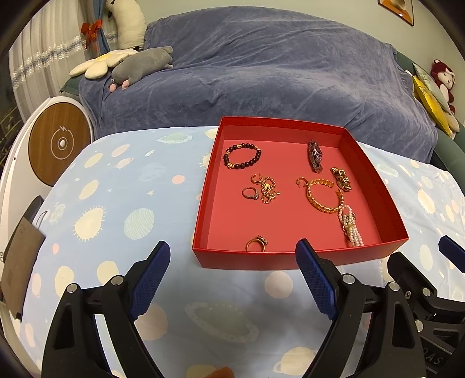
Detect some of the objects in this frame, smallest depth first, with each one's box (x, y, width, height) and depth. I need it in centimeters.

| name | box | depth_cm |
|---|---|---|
| gold ring | [246, 235, 22, 17] | 19.3 |
| pearl bracelet | [338, 204, 26, 43] | 19.7 |
| red box | [192, 117, 216, 153] | 20.6 |
| gold bangle | [296, 177, 48, 36] | 21.9 |
| black bead bracelet | [223, 143, 39, 27] | 27.2 |
| gray plush toy | [109, 46, 64, 46] | 70.3 |

